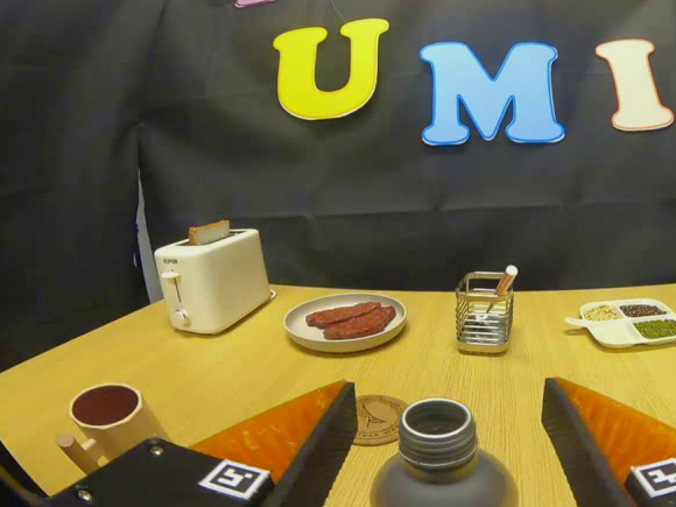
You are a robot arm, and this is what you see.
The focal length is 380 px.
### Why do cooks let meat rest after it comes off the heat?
So it keeps more juice when cut.

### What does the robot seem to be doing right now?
It seems to be picking up or setting down a dark, open-necked bottle near the round coaster.

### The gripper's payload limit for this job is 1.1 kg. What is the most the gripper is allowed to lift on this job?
The gripper may lift at most 1.1 kg.

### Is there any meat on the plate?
Yes, there appears to be.

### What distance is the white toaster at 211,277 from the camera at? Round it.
It's 63 centimetres away.

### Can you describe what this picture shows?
A gripper reaches around a dark bottle on a wooden table set with breakfast-style items, with colorful letters on a black backdrop behind.

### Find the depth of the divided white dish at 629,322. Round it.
40 centimetres from the camera.

